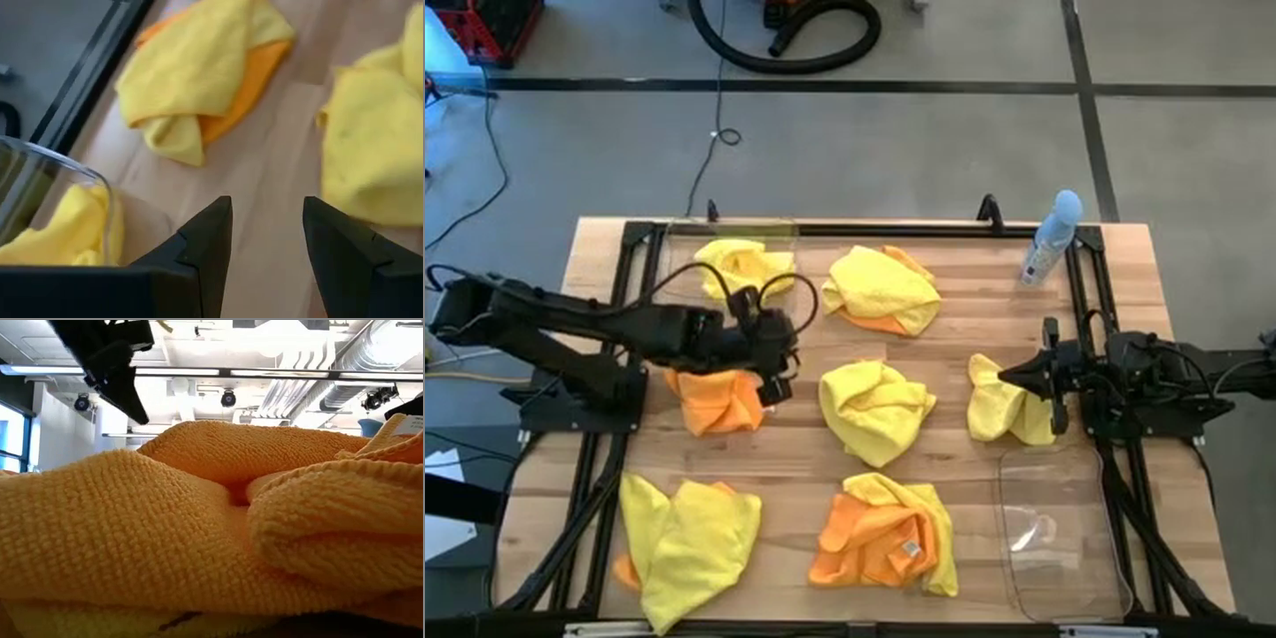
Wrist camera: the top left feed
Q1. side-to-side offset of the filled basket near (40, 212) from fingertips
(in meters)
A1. My estimate is 0.255 meters to the left.

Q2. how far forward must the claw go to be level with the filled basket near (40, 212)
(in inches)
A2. Roughly 7.8 inches.

